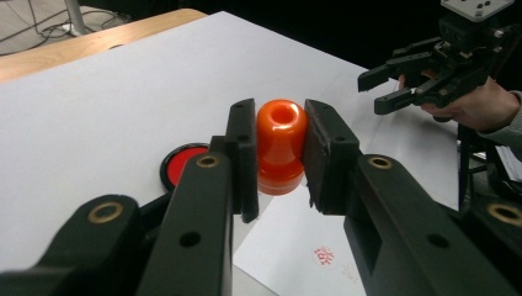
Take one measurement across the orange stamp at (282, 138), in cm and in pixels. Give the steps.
Actual span ~ 4.1 cm
Edge pixels: (282, 99), (282, 194)
Span in pixels = 194 - 99 = 95 px
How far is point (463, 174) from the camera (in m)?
0.339
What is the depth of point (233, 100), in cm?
35.3
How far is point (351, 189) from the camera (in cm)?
8.0
